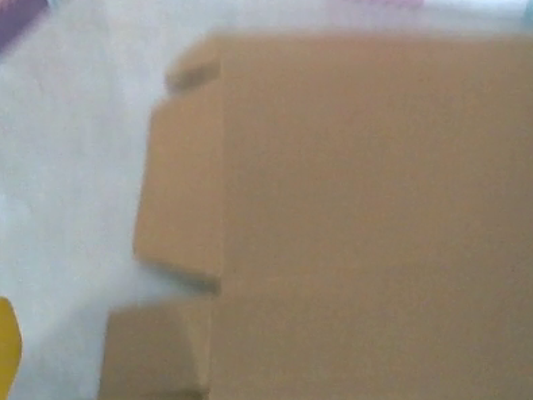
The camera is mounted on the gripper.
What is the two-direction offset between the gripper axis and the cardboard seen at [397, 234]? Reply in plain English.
It's 6.3 cm to the right and 10.6 cm down in the gripper's frame.
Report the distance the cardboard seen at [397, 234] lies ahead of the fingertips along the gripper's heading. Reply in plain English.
Approx. 16.5 cm.
